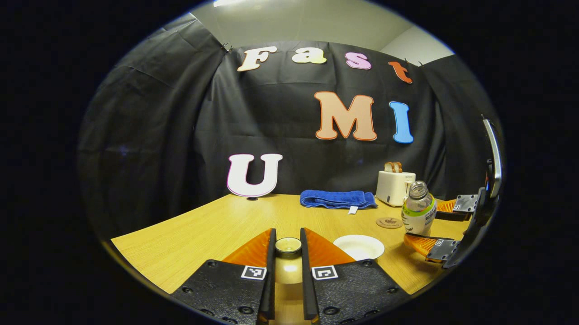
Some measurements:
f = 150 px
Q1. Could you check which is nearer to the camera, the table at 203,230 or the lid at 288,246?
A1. The lid

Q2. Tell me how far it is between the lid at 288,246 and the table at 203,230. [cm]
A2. Approximately 27.3 cm

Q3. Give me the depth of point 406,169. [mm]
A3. Approximately 653 mm

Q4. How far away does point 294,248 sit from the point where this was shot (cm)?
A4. Approximately 10.9 cm

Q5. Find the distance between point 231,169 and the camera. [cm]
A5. Approximately 75.2 cm

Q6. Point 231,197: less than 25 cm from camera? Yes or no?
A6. No

